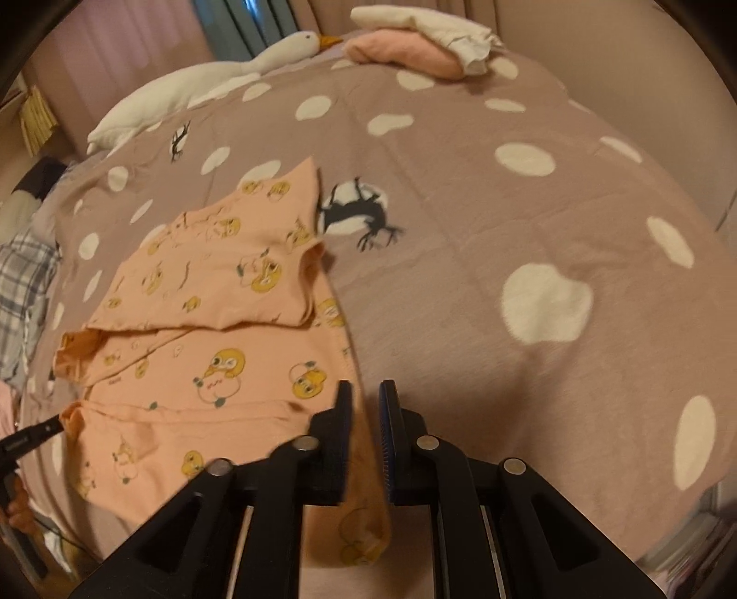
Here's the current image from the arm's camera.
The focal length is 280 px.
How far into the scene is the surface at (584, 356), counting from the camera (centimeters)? 13.6
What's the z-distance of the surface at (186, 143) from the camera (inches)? 17.2
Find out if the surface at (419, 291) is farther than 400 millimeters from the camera No
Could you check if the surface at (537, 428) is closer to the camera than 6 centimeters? No
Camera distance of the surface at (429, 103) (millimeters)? 347
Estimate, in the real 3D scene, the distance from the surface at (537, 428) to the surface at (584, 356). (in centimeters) 5.5
